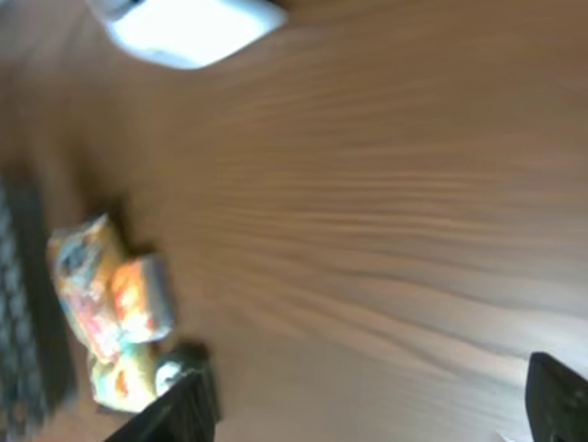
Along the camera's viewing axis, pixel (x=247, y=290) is 368 mm out.
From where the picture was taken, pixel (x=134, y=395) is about 483 mm away.
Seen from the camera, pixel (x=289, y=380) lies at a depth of 349 mm.
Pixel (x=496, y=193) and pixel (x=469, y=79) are 55 mm apart.
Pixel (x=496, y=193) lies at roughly 210 mm from the camera.
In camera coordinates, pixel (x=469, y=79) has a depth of 212 mm.
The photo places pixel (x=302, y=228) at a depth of 312 mm.
